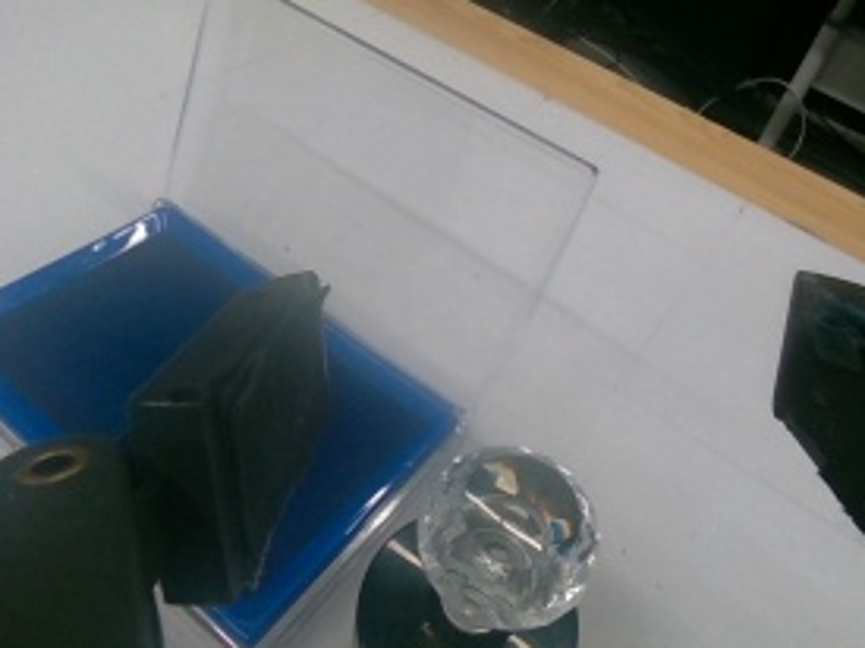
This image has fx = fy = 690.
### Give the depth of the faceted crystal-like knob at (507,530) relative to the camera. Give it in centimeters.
Looks like 12.5 centimeters.

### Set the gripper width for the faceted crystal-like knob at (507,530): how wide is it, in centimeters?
I'd put it at 3.3 centimeters.

